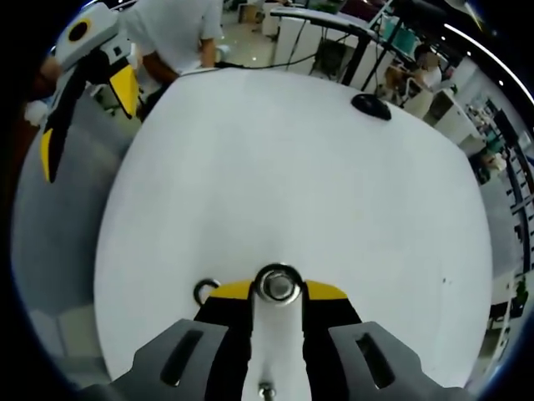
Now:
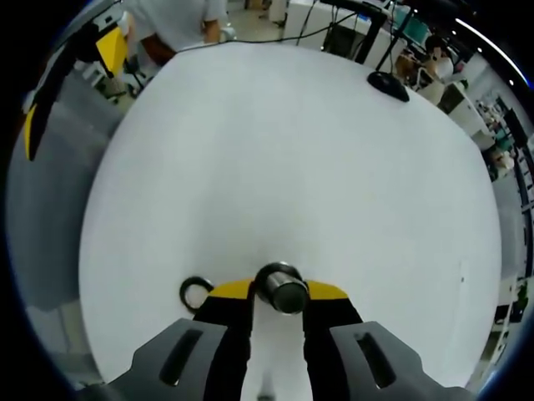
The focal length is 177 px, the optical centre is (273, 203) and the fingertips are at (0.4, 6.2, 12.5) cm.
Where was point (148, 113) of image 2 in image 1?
[154, 134]
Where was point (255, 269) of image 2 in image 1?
[256, 270]
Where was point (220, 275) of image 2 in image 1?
[227, 277]
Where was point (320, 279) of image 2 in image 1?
[319, 279]
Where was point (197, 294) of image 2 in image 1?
[207, 293]
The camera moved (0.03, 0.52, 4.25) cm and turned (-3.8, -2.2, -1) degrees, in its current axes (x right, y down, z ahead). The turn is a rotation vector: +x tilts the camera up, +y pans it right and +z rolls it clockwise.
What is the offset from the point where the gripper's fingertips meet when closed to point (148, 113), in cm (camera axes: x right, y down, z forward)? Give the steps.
Same point in image 1: (154, 134)
Lens distortion: too large to triangulate
Estimated depth ≈ 18.0 cm
Right of the camera ≈ -17.7 cm
Down from the camera ≈ -12.9 cm
Offset = (right, down, depth) − fingertips = (-17.7, -12.9, 18.0) − (0.4, 6.2, 12.5) = (-18.1, -19.1, 5.5) cm
Between the fingers? no
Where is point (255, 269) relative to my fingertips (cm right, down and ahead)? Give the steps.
Same point in image 1: (256, 270)
Lens distortion: too large to triangulate
Estimated depth ≈ 13.8 cm
Right of the camera ≈ -1.5 cm
Down from the camera ≈ 5.4 cm
Offset = (right, down, depth) − fingertips = (-1.5, 5.4, 13.8) − (0.4, 6.2, 12.5) = (-1.9, -0.8, 1.3) cm
Between the fingers? maybe
